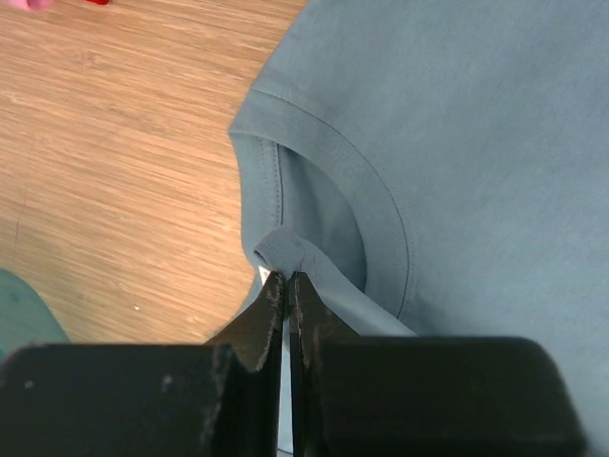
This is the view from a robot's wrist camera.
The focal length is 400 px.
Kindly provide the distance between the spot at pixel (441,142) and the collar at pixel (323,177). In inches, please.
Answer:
2.4in.
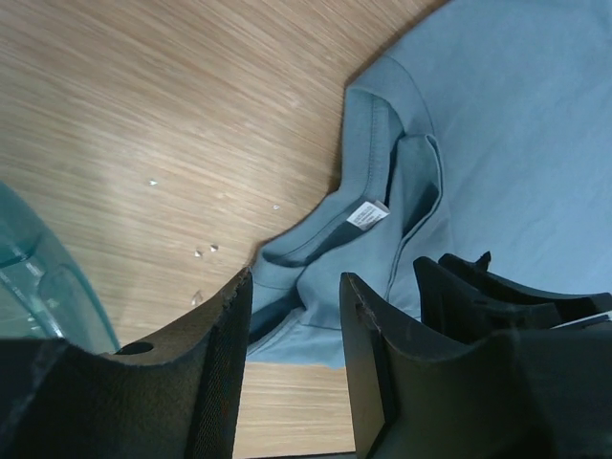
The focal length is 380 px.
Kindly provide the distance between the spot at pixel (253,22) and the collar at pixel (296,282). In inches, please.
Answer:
7.1in.
